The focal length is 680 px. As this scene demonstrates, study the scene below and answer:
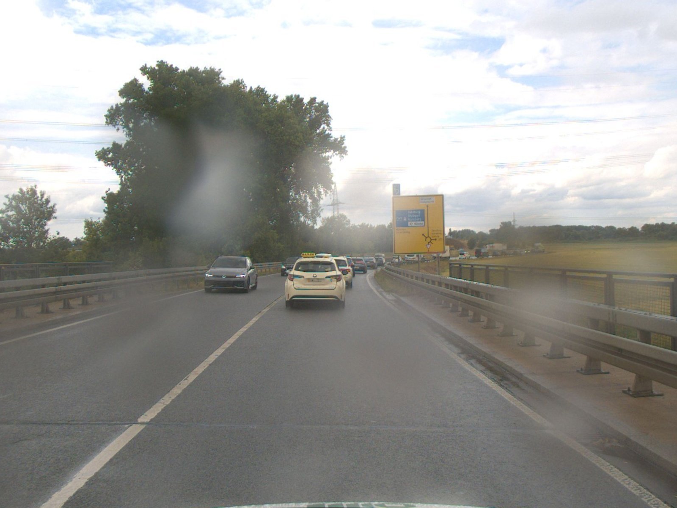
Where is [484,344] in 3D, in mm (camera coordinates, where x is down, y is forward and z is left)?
(1446, 11490, -2446)

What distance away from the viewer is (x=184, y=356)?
34.4ft

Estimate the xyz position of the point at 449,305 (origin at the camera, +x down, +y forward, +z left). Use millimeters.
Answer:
(1357, 19207, -3123)

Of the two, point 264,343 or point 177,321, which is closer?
point 264,343

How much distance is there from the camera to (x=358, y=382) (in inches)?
328

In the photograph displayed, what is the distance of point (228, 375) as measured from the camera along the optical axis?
8815mm

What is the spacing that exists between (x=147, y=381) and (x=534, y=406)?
180 inches

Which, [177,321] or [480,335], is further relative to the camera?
[177,321]

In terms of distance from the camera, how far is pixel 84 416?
6.55 m

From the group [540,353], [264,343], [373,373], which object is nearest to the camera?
[373,373]

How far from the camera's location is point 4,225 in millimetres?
57535

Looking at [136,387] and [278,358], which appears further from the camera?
[278,358]

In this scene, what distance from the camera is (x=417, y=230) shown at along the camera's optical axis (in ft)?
179

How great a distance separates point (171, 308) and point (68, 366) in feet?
34.2

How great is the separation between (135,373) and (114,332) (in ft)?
15.3

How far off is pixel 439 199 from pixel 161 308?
37.7m

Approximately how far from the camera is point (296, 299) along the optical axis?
62.6 feet

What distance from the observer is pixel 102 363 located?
9682 mm

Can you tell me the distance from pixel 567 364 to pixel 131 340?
24.2ft

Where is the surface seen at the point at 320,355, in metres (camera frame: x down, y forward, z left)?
(1.52, 10.72, 0.28)

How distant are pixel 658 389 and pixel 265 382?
173 inches

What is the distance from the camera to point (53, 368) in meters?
9.27

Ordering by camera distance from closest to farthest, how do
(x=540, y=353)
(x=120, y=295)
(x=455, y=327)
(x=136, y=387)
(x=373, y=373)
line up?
(x=136, y=387) → (x=373, y=373) → (x=540, y=353) → (x=455, y=327) → (x=120, y=295)
